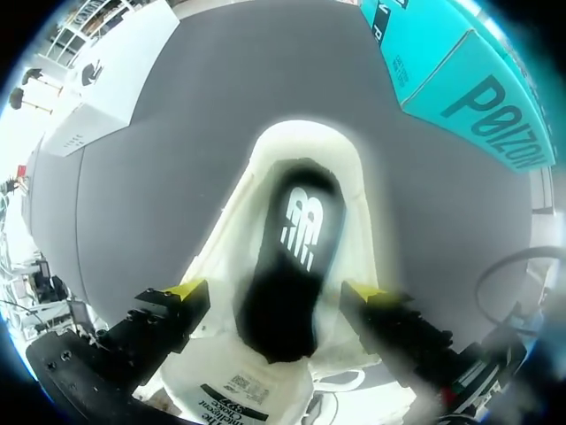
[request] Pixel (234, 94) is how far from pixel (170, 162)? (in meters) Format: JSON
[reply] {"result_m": 0.112}
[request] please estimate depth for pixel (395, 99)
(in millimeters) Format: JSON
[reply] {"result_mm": 163}
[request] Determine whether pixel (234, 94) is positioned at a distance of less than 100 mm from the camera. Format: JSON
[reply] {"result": false}
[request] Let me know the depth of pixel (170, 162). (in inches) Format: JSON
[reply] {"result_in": 7.6}
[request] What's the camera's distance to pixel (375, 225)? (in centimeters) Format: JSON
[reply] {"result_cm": 17.0}
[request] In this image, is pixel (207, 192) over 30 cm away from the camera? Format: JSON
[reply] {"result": false}
